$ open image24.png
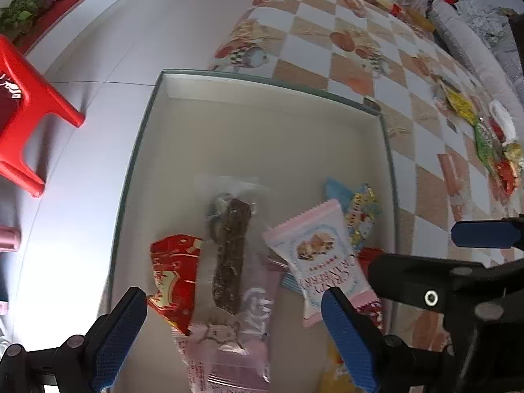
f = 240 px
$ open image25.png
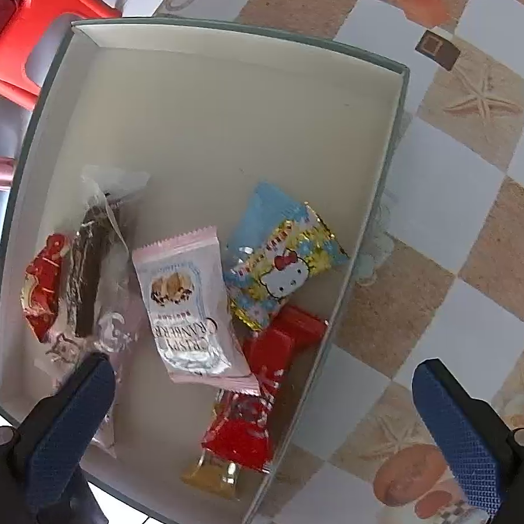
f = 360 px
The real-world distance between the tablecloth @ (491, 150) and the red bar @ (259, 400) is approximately 18.1 cm.
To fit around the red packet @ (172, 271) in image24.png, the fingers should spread 2.5 cm.
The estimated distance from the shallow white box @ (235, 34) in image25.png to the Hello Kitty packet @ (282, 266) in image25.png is 12.1 cm.
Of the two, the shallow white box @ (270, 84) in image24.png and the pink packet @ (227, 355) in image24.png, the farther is the shallow white box.
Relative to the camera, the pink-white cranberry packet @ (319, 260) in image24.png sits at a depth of 14.8 cm.
